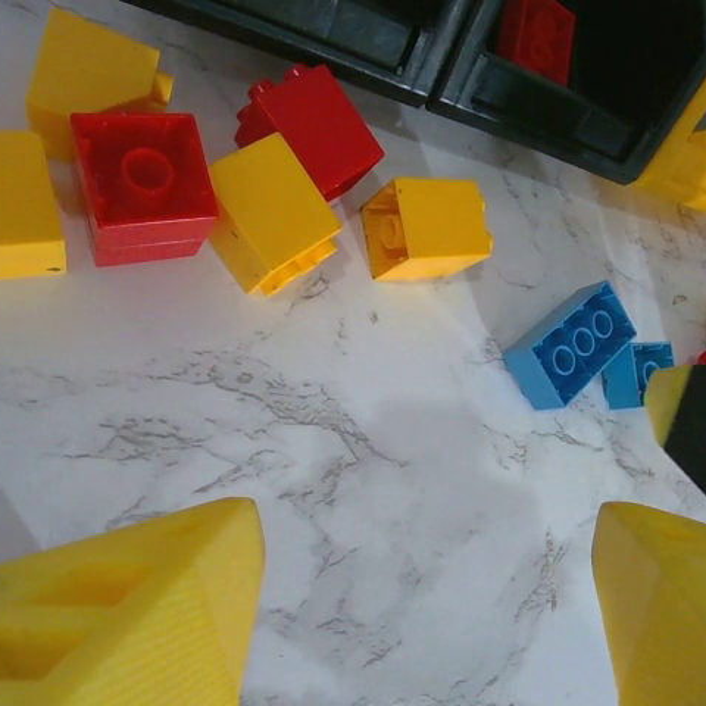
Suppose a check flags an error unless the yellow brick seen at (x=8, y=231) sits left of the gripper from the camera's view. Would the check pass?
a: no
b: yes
b
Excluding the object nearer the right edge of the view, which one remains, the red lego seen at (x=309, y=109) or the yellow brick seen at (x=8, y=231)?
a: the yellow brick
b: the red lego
a
